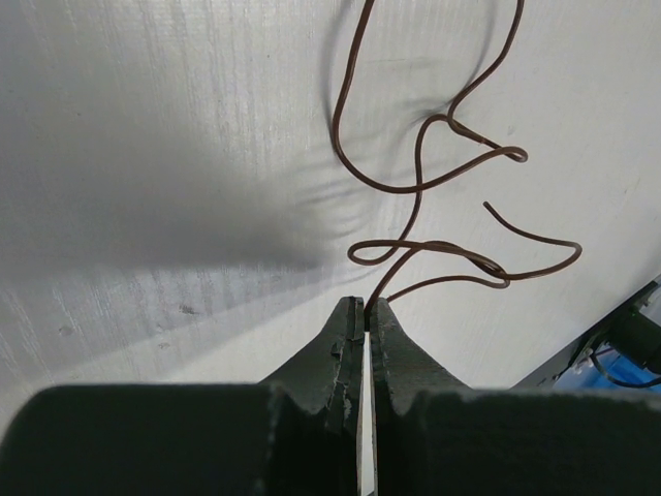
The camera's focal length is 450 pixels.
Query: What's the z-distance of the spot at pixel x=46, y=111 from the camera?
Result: 8.6 cm
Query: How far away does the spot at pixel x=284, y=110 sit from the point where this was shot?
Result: 11.3 cm
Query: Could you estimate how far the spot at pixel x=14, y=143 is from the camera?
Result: 8.6 cm
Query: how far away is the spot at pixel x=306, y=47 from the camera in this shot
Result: 10.6 cm
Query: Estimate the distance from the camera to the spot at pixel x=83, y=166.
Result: 9.5 cm
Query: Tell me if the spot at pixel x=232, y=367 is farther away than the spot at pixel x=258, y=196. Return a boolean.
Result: true
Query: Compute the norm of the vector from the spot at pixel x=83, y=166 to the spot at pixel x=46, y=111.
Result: 1.2 cm
